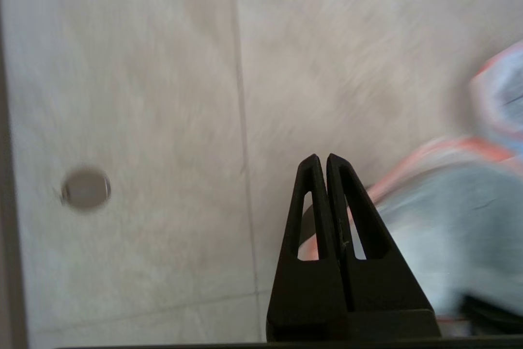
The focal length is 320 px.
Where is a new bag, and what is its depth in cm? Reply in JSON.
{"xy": [471, 243], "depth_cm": 23.3}
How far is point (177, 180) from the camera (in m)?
0.47
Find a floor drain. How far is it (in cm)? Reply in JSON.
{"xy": [84, 189], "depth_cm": 43.5}
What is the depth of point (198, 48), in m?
0.49
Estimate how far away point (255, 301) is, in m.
0.50
